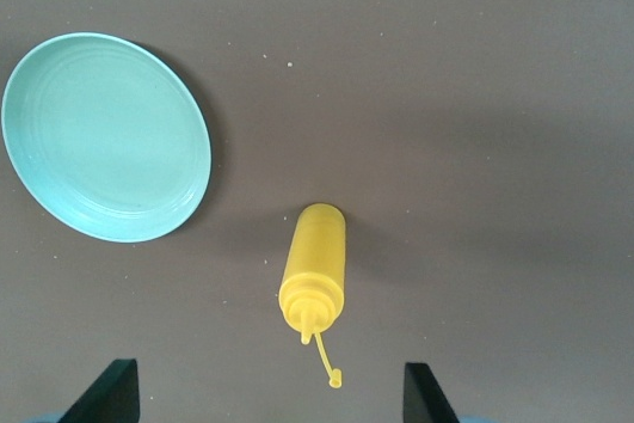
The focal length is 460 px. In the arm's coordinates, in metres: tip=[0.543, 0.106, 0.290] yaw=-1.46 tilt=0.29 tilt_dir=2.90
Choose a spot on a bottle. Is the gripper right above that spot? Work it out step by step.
Bottle: pixel (314, 268)
Where the gripper would land: (323, 151)
Gap right in the picture ≈ 0.001 m
Gap up in the picture ≈ -0.052 m
Picture right, in the arm's axes = (cos(yaw), sin(yaw)) = (cos(-1.46), sin(-1.46)) = (0.111, -0.994)
Picture up, in the arm's axes = (-sin(yaw), cos(yaw)) = (0.994, 0.111)
Move = gap right × picture right + gap up × picture up = 0.001 × (0.111, -0.994) + (-0.052) × (0.994, 0.111) = (-0.052, -0.007) m
Target = tip + move = (0.543, 0.106) + (-0.052, -0.007) = (0.491, 0.099) m
Distance to move = √((-0.052)² + (-0.007)²) = 0.052 m
Lined up (within 0.02 m)? 0.052 ≥ 0.02, so no
